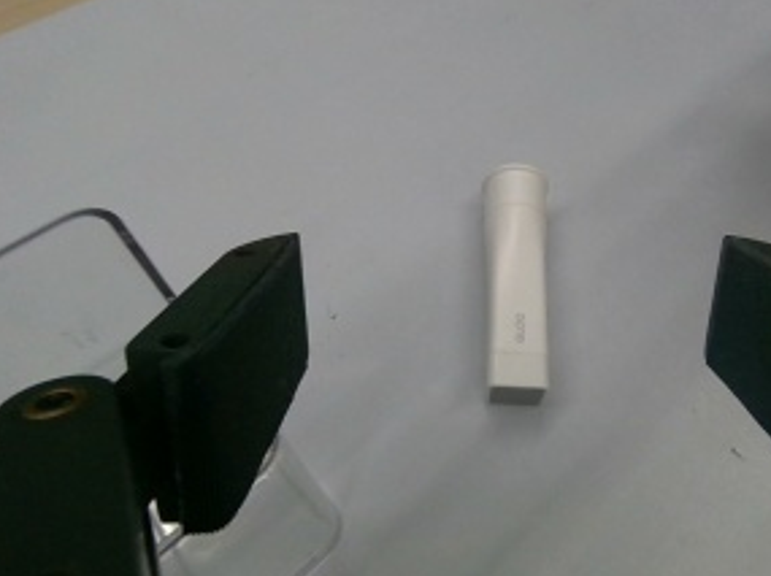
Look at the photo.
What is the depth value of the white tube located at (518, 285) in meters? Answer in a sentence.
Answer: The white tube located at (518, 285) sits about 0.204 m away.
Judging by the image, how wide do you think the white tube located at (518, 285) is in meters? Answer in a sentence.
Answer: It's about 0.020 m across.
